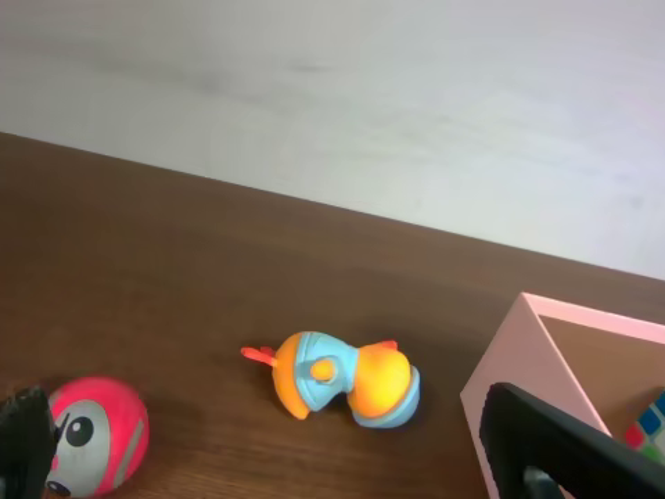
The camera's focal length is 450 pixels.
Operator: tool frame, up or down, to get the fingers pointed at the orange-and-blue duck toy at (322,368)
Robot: down
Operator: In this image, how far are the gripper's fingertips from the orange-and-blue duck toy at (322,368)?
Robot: 19 centimeters
